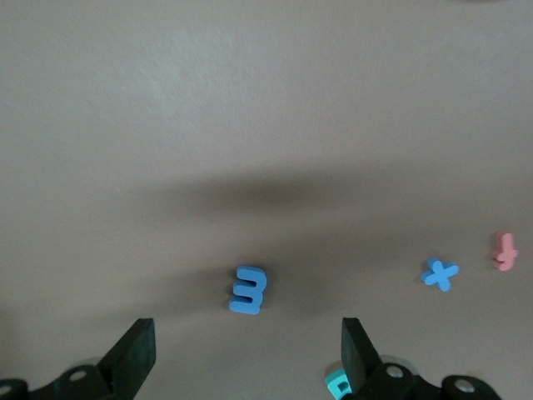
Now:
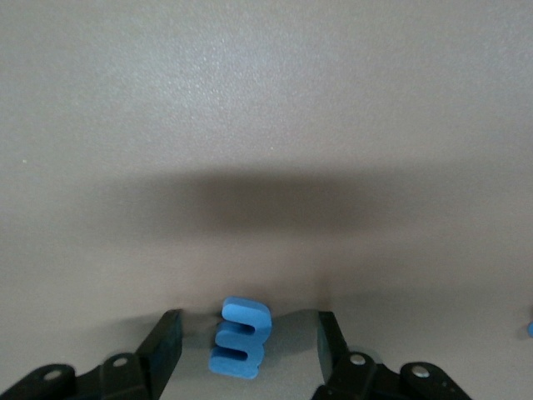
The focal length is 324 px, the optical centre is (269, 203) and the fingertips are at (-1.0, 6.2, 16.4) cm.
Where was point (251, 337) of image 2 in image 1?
[254, 288]
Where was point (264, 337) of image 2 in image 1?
[263, 287]
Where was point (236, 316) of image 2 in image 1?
[244, 276]
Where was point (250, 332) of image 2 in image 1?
[254, 285]
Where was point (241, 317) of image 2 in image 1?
[248, 276]
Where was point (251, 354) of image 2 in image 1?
[255, 299]
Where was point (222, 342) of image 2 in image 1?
[237, 291]
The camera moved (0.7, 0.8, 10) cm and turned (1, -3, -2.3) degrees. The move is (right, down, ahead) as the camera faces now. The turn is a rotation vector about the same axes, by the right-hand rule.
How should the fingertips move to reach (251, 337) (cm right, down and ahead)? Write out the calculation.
In image 1: (254, 288)
Lens distortion: small
Without the rotation = (254, 288) rotated by (-1, 3, 2.3) degrees = (267, 294)
Parallax in y = 294 - 337 = -43 px
Pixels from centre = 294 - 203 = 91 px
Depth = (focal length * move down - pixels from centre * move ahead) / parallax = (324 * 0.8 - 91 * 10) / (-43) = (259.2 - 910) / (-43) = -650.8 / (-43) = 15.1 cm
Right of the camera = (x - centre x) * depth / focal length = (251 - 269) * 15.1 / 324 = -0.8 cm
Down from the camera = (y - centre y) * depth / focal length = (337 - 203) * 15.1 / 324 = 6.2 cm
From the fingertips = (right, down, depth) - fingertips = (-0.8, 6.2, 15.1) - (-1.0, 6.2, 16.4) = (0.2, 0.0, -1.3) cm
Between the fingers? yes
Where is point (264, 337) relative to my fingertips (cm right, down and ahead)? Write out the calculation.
In image 1: (263, 287)
Lens distortion: small
Without the rotation = (263, 287) rotated by (-1, 3, 2.3) degrees = (276, 293)
Parallax in y = 293 - 337 = -44 px
Pixels from centre = 293 - 203 = 90 px
Depth = (focal length * move down - pixels from centre * move ahead) / parallax = (324 * 0.8 - 90 * 10) / (-44) = (259.2 - 900) / (-44) = -640.8 / (-44) = 14.6 cm
Right of the camera = (x - centre x) * depth / focal length = (264 - 269) * 14.6 / 324 = -0.2 cm
Down from the camera = (y - centre y) * depth / focal length = (337 - 203) * 14.6 / 324 = 6.0 cm
From the fingertips = (right, down, depth) - fingertips = (-0.2, 6.0, 14.6) - (-1.0, 6.2, 16.4) = (0.8, -0.2, -1.8) cm
Between the fingers? yes
